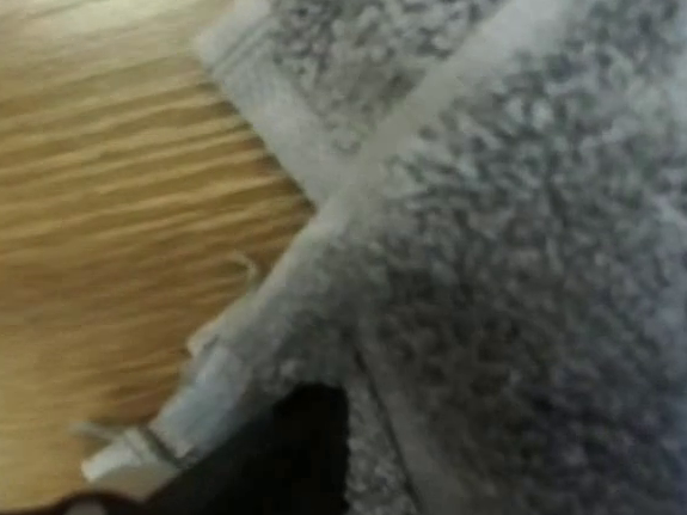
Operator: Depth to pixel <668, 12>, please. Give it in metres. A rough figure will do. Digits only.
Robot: 0.13
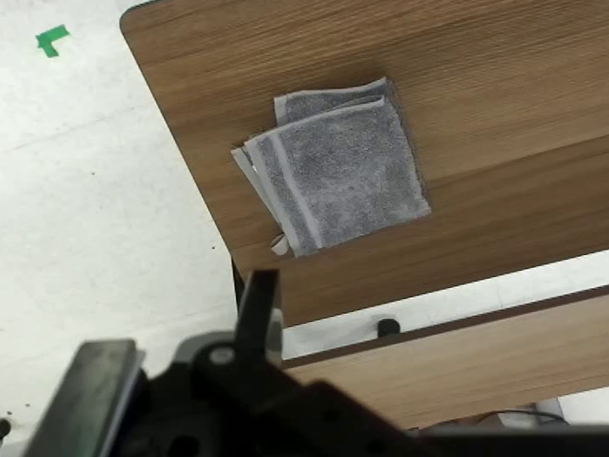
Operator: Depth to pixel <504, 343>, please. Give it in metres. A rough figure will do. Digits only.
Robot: 0.62
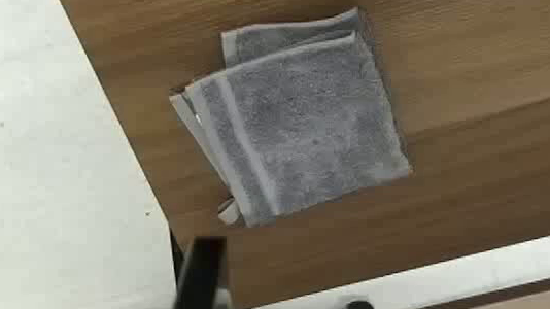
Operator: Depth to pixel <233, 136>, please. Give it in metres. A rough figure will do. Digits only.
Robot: 0.70
